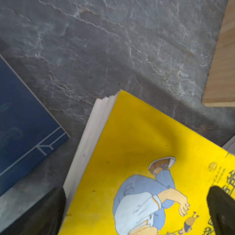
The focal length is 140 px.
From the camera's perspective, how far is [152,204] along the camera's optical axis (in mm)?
112

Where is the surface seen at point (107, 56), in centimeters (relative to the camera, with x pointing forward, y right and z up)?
(13.5, -0.8, 5.3)

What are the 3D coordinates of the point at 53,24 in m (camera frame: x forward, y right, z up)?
(0.117, -0.049, 0.068)

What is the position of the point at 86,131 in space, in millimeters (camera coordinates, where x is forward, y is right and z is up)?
(125, -25, -11)

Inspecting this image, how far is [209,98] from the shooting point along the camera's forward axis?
0.595ft

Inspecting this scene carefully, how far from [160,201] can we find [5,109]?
12.6 centimetres

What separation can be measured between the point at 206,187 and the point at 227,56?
16.2 centimetres

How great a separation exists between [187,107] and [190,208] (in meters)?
0.107

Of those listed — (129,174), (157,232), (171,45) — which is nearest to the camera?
(129,174)

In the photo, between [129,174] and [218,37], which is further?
[218,37]

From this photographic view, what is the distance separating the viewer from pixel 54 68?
119mm

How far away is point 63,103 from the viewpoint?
123 mm

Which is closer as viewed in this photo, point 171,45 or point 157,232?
point 157,232

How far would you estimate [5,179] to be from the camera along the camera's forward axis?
103 mm

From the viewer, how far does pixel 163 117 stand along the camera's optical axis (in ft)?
0.330

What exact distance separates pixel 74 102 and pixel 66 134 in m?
0.026

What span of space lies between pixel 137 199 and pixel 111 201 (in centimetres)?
2.1

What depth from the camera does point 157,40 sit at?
157 millimetres

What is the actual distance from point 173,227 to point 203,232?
4.2 centimetres

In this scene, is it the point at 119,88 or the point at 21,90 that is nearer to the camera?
the point at 21,90

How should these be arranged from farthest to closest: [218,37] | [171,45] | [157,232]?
[218,37]
[171,45]
[157,232]

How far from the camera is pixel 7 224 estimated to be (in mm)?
113

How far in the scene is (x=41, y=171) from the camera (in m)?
0.119
